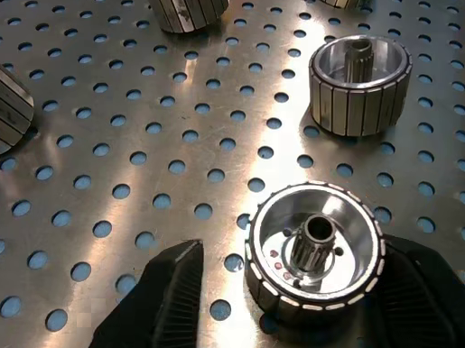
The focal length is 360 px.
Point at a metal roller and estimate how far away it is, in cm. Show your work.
Position in the image: (184, 5)
Opposite edges: (152, 7), (227, 7)
Size in pixels = 227 − 152 = 75 px
Real size ≈ 3.3 cm
Depth = focal length × real size / size in pixels = 360 × 3.3 / 75 = 15.8 cm
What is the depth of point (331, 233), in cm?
9.0
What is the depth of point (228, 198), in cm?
12.0
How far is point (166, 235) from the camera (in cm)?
11.4
